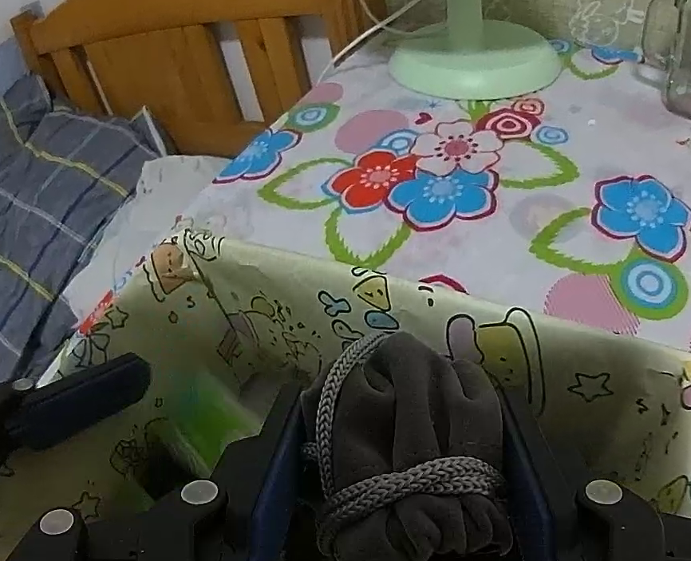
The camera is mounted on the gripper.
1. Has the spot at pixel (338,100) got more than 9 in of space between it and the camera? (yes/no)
Yes
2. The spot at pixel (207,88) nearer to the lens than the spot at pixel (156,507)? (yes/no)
No
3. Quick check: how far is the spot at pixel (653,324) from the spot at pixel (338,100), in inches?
13.3 in
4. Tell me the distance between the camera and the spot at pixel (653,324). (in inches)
8.8 in
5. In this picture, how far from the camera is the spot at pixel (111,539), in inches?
2.8 in
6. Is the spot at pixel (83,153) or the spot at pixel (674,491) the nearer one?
The spot at pixel (674,491)
